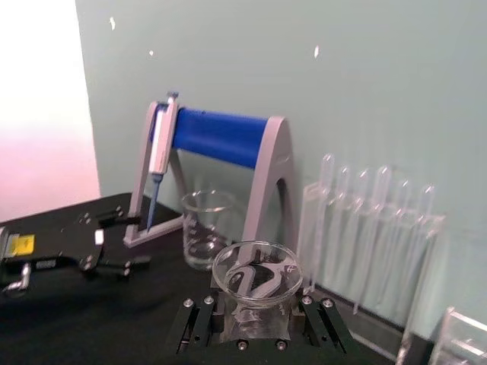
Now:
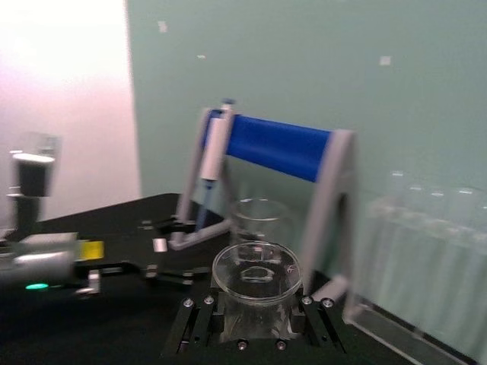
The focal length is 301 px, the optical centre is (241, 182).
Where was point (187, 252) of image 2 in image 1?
[143, 249]
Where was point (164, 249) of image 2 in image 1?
[102, 241]
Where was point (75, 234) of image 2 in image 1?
[7, 228]
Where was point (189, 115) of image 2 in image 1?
[143, 113]
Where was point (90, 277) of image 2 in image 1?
[23, 273]
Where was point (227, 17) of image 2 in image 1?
[174, 13]
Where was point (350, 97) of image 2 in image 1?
[288, 89]
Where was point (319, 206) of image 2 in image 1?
[258, 191]
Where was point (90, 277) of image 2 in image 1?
[22, 273]
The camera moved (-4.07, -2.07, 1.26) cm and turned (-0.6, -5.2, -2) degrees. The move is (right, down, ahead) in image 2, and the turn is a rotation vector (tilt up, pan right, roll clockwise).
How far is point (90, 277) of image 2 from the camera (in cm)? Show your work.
Match in image 1: (23, 273)
Lens distortion: small
With the camera's turn undone = (23, 273) rotated by (0.6, 5.2, 2) degrees = (60, 258)
Parallax in x = 60 - 90 = -30 px
Pixels from centre = 60 - 241 = -181 px
Depth = (focal length · move right - pixels from centre · move ahead) / parallax = (301 · (-4.07) - (-181) · 1.26) / (-30) = (-1225.07 - (-228.06)) / (-30) = -997.01 / (-30) = 33.2 cm
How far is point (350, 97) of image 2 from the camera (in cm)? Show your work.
Match in image 1: (288, 89)
Lens distortion: small
With the camera's turn undone = (288, 89) rotated by (0.6, 5.2, 2) degrees = (320, 86)
Parallax in x = 320 - 350 = -30 px
Pixels from centre = 320 - 241 = 79 px
Depth = (focal length · move right - pixels from centre · move ahead) / parallax = (301 · (-4.07) - 79 · 1.26) / (-30) = (-1225.07 - 99.54) / (-30) = -1324.61 / (-30) = 44.2 cm
